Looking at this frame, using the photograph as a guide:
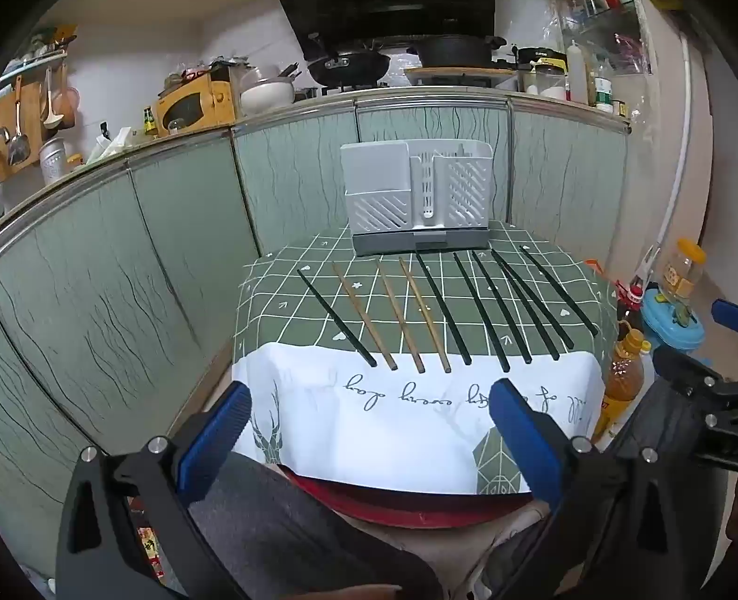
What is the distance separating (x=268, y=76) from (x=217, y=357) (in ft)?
3.157

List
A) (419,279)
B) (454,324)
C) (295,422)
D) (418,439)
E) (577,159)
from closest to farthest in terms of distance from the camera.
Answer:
1. (418,439)
2. (295,422)
3. (454,324)
4. (419,279)
5. (577,159)

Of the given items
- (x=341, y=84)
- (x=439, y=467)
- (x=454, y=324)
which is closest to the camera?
(x=439, y=467)

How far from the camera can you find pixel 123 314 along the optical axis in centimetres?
49.4

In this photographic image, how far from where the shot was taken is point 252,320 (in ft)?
1.273

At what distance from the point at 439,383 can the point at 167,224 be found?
76.4cm

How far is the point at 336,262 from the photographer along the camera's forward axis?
1.574ft

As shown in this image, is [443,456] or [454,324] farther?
[454,324]

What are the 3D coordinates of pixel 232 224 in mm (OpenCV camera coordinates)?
(-480, -267, 911)

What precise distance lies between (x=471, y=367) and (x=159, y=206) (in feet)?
2.600

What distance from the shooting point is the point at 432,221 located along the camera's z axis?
0.464 meters

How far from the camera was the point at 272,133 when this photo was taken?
796mm

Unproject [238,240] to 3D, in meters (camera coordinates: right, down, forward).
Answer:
(-0.473, -0.219, 0.956)

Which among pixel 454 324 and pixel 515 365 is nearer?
pixel 515 365

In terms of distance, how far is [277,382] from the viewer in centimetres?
29.2

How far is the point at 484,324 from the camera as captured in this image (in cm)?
32.4

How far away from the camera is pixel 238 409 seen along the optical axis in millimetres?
95

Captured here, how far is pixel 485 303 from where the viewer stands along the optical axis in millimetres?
354

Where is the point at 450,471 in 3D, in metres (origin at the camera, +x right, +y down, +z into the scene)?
(0.063, 0.132, 0.188)

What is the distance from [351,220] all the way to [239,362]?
284 mm

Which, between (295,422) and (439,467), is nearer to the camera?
(439,467)

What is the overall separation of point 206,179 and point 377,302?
0.749 meters

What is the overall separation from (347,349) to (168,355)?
62.5 centimetres
